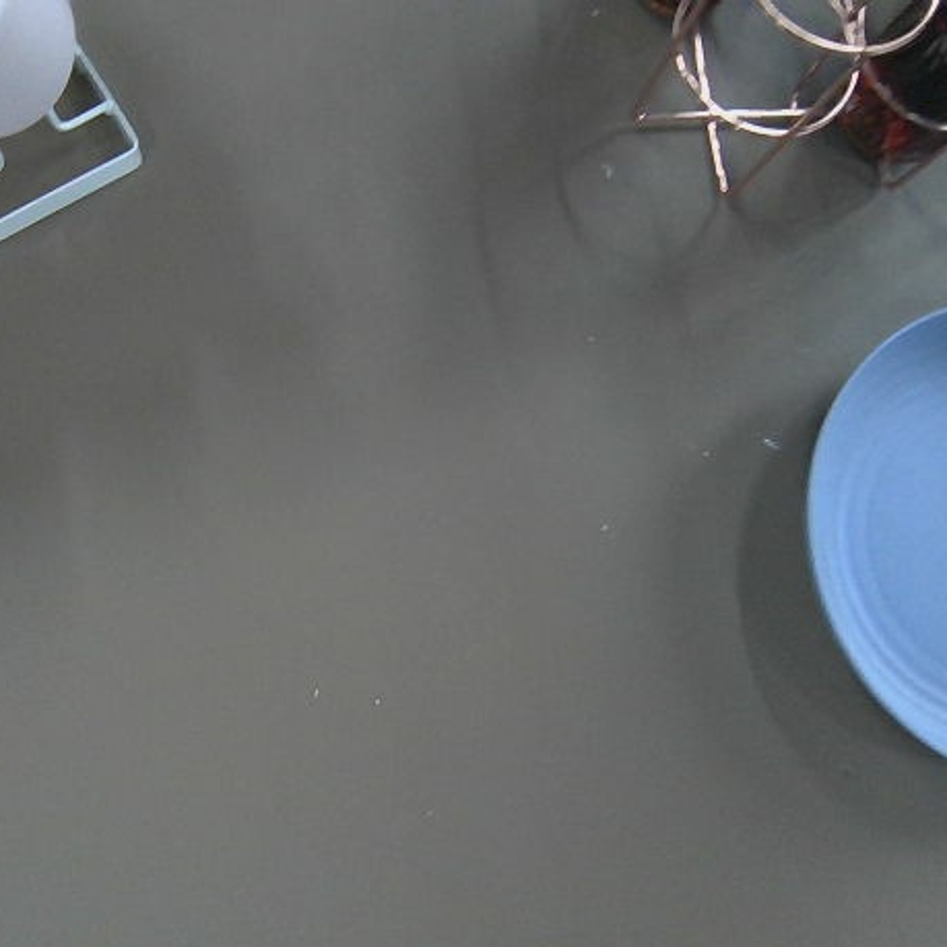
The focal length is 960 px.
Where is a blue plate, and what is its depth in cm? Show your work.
Position in the image: (921, 454)
Opposite edges: (919, 320), (919, 737)
Span in pixels = 737 − 320 = 417 px
Physical span ≈ 19.3 cm
Depth = focal length × physical span ÷ span in pixels = 960 × 19.3 ÷ 417 = 44.4 cm
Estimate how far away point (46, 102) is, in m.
0.371
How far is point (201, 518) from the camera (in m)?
0.429
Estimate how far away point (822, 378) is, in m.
0.472
